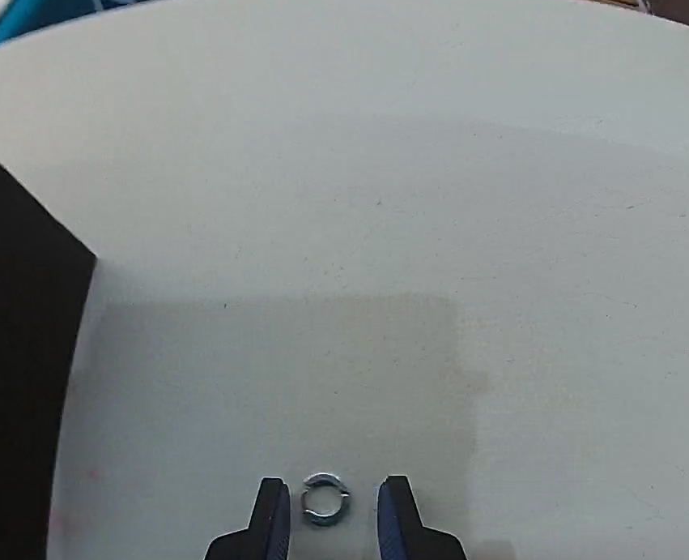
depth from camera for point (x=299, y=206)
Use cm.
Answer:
15.6 cm.
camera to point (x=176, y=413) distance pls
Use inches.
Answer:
5.2 in.
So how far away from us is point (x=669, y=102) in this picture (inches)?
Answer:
6.6 in.
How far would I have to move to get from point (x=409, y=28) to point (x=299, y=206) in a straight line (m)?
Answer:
0.098 m.
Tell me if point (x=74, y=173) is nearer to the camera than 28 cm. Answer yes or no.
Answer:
Yes.
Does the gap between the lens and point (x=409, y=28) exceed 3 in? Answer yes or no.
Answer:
Yes.
